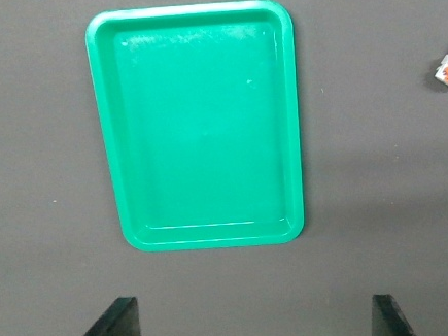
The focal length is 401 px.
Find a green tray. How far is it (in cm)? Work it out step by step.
Pixel: (197, 126)
Edge pixels: (187, 5), (205, 248)
Size in the image = sqrt((205 - 187)^2 + (248 - 5)^2) = 244 px
True size: about 33.2 cm
Depth = focal length * true size / size in the image = 401 * 33.2 / 244 = 54.6 cm
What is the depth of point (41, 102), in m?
0.552
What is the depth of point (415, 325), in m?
0.657
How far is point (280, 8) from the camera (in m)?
0.492
